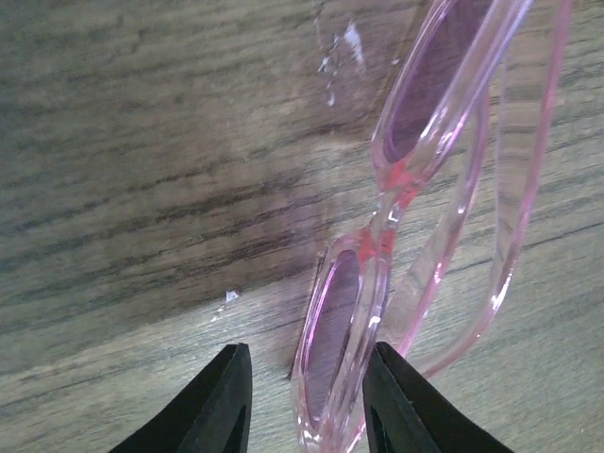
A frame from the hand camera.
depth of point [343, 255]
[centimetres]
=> Approximately 12.4 centimetres.
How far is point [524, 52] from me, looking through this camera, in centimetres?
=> Approximately 12.2 centimetres.
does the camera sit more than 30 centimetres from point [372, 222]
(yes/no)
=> No.
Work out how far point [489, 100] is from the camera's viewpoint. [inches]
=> Approximately 4.9 inches.
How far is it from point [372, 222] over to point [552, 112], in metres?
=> Approximately 0.078 metres.
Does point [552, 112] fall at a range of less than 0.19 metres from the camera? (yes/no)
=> Yes.
